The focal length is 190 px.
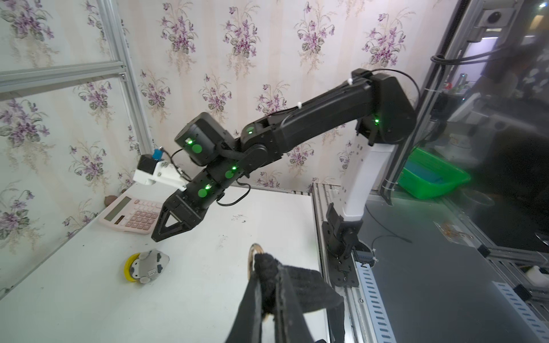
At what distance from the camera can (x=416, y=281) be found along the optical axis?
1.683 feet

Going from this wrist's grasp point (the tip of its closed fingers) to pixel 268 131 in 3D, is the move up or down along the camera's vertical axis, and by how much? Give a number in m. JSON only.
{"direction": "up", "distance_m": 0.108}

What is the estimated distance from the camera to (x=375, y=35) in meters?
0.591

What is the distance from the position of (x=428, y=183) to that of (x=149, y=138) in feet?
3.775

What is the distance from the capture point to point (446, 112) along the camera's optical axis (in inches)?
25.17

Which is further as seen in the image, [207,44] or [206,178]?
[207,44]

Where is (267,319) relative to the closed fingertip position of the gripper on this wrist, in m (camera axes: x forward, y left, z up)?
(0.212, 0.005, -0.175)

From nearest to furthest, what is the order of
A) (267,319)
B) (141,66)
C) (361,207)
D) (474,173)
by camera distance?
(267,319) → (361,207) → (141,66) → (474,173)

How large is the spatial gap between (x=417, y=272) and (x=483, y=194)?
45.0 cm

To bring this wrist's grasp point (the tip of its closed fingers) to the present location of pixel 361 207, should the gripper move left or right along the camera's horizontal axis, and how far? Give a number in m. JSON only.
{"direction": "right", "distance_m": 0.203}

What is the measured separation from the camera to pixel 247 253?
1.783 feet

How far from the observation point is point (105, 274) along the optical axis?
0.465 metres

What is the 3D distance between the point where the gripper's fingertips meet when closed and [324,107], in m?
0.268

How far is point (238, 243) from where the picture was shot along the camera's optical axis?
56.9 cm

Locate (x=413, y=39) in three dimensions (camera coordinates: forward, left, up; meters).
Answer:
(0.581, -0.433, 0.367)

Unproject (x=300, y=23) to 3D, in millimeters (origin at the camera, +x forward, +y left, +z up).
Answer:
(603, -92, 426)

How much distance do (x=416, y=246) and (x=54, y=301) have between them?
3.113ft

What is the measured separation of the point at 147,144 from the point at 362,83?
0.848 m

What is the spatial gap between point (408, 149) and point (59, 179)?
108.5 centimetres

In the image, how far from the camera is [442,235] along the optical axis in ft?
2.145

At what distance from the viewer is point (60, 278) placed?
0.450 meters

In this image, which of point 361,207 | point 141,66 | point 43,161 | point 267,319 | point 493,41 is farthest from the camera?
point 141,66

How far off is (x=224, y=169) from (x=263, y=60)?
1.572ft

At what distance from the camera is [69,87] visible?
1.778 feet

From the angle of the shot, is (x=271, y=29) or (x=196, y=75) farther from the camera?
(x=196, y=75)

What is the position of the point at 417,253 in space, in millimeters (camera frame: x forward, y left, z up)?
(586, -448, -242)

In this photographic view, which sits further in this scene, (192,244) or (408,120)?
(192,244)
